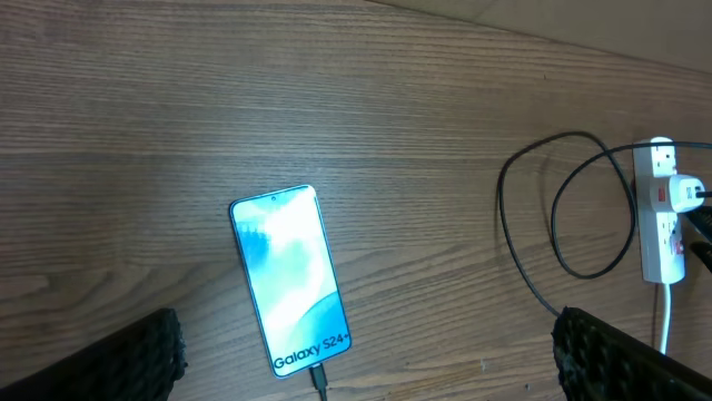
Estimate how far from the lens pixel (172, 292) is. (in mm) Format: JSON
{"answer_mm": 289}
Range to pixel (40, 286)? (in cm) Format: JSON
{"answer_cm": 25.7}
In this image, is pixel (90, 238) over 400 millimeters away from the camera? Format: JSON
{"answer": false}
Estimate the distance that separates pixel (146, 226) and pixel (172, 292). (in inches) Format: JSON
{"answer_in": 2.2}
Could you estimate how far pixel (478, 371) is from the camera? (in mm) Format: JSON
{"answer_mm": 399}
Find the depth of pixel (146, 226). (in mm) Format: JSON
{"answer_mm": 284}
